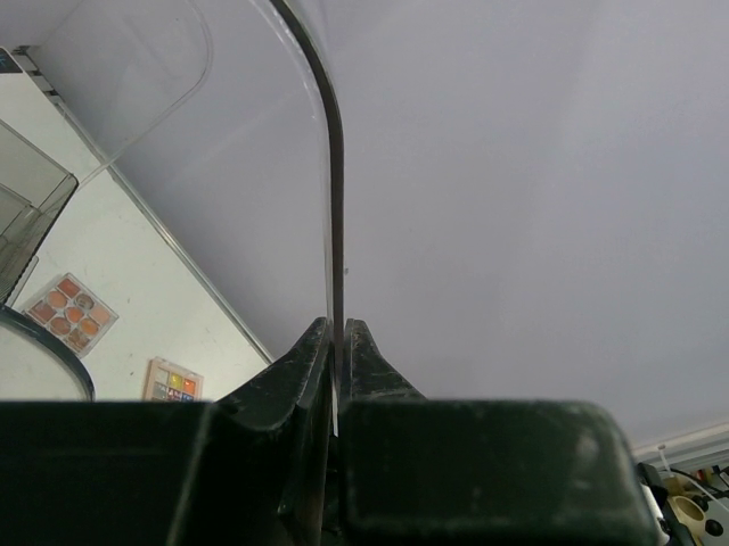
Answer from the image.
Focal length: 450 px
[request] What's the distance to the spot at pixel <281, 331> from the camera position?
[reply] Maybe 0.760 meters.
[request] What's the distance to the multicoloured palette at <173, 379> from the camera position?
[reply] Maybe 0.534 meters.
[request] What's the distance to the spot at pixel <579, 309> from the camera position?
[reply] Maybe 0.662 meters.
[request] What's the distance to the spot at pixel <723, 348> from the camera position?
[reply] Maybe 0.652 meters.
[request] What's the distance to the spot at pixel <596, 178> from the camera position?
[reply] Maybe 0.573 meters.
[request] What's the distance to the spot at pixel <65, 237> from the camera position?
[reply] Maybe 0.498 meters.
